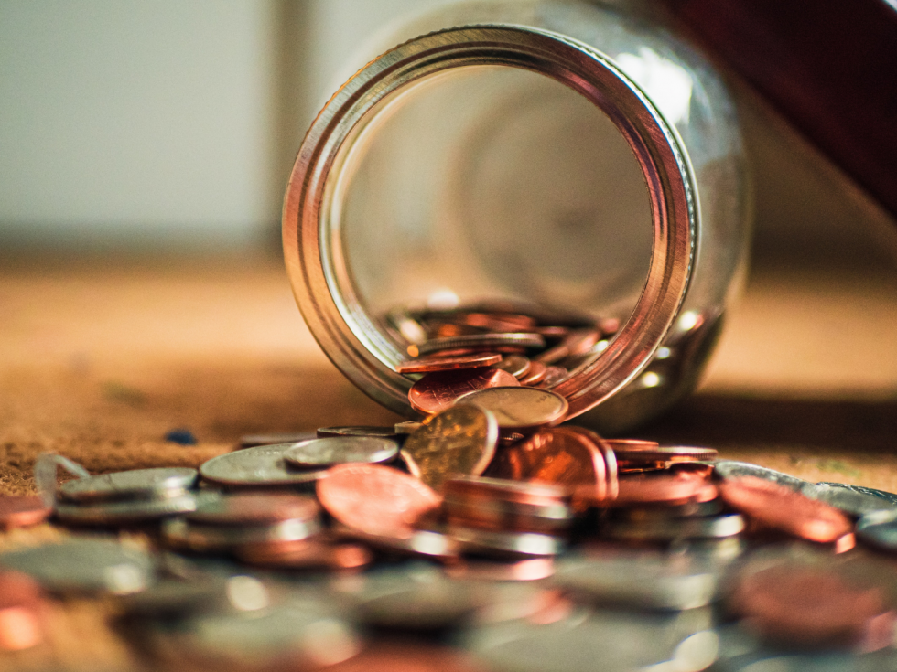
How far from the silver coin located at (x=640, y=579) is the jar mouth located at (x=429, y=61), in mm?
~104 mm
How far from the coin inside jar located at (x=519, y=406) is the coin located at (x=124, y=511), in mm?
~65 mm
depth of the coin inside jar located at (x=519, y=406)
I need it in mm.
~205 mm
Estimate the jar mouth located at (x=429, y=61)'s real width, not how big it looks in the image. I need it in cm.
~7.1 cm
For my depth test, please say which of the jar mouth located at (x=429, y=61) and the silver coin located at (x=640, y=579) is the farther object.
the jar mouth
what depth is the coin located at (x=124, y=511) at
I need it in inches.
~7.3 in
